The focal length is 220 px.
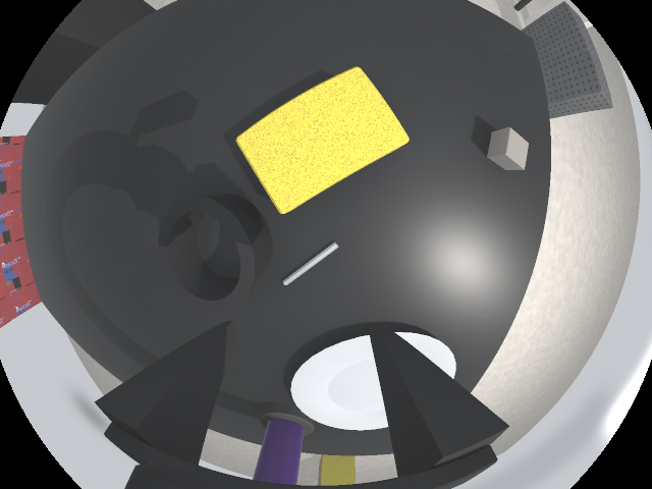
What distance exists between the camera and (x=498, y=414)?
1243mm

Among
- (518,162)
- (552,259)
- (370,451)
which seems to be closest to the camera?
(518,162)

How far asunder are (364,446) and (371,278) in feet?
1.316

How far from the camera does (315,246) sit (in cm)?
19.5

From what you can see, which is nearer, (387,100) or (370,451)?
(387,100)

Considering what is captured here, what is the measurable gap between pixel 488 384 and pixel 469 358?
64.97 inches

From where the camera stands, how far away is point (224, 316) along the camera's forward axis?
22.2 cm

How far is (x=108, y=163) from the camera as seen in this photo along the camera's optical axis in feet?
0.586

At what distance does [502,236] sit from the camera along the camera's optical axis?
0.598 ft

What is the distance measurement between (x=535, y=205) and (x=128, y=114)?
0.532m

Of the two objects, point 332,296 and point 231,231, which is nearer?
point 231,231

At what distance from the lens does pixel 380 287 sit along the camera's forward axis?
20.3 cm

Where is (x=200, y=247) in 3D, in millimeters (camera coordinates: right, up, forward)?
(-133, -3, 201)

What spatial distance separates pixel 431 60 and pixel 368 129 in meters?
0.129

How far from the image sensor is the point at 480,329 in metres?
0.213

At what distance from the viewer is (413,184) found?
176 mm

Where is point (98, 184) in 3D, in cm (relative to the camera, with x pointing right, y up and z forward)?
(-35.1, 9.2, 18.7)
